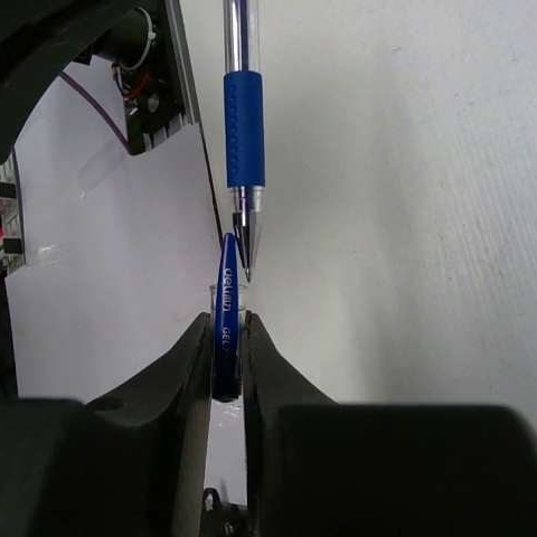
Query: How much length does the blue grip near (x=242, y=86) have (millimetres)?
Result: 29 mm.
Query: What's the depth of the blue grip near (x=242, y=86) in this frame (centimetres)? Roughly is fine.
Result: 11 cm.
